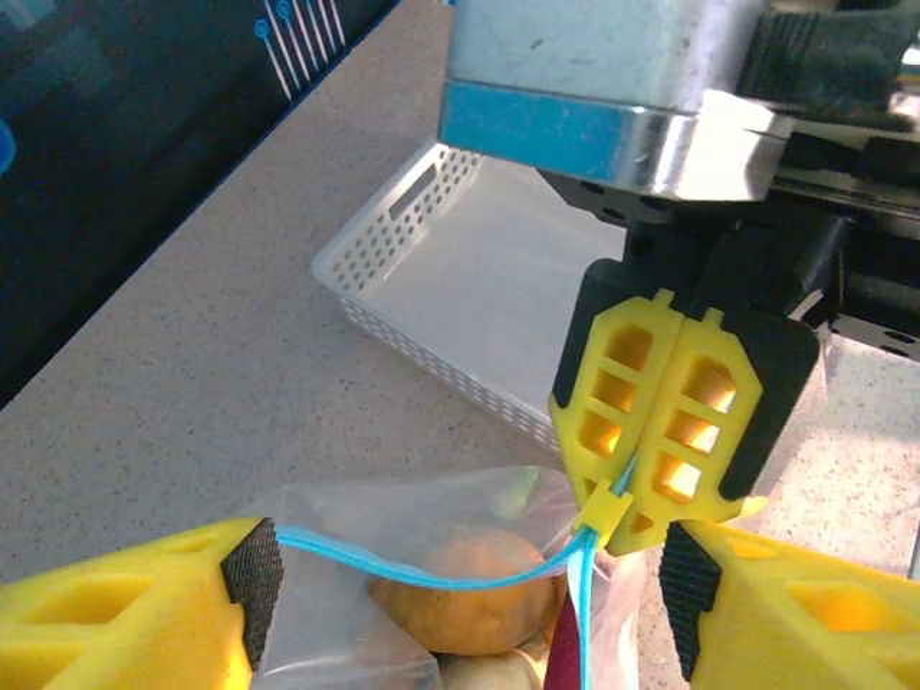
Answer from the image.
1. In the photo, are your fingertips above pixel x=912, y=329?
no
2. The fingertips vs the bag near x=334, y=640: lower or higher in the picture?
higher
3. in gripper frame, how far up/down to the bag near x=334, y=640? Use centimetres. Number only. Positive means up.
-29.4
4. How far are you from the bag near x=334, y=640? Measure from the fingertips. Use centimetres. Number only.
36.1
